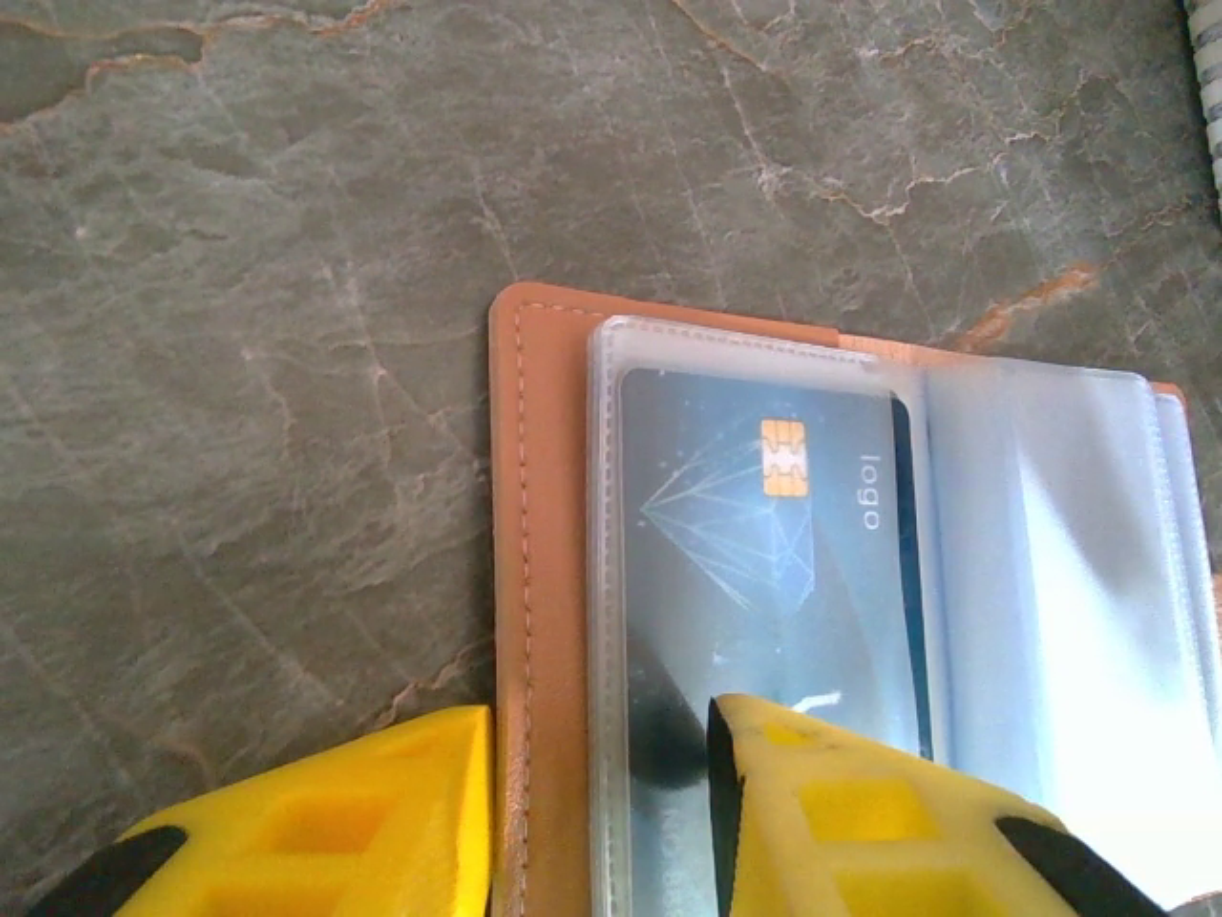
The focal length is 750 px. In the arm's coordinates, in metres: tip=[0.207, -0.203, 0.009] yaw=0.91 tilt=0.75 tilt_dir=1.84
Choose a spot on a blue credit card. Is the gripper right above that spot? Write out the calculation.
Blue credit card: pixel (764, 554)
Spot straight below the gripper: (611, 738)
Error right in the picture ≈ 0.021 m
Error up in the picture ≈ 0.023 m
Picture right, in the arm's axes = (cos(yaw), sin(yaw)) = (cos(0.91), sin(0.91)) = (0.614, 0.790)
Picture up, in the arm's axes = (-sin(yaw), cos(yaw)) = (-0.790, 0.614)
Move = error right × picture right + error up × picture up = 0.021 × (0.614, 0.790) + 0.023 × (-0.790, 0.614) = (-0.005, 0.031) m
Target = tip + move = (0.207, -0.203) + (-0.005, 0.031) = (0.202, -0.172) m
Length of the move = √((-0.005)² + 0.031²) = 0.031 m
Lined up (within 0.02 m)? 0.031 ≥ 0.02, so no
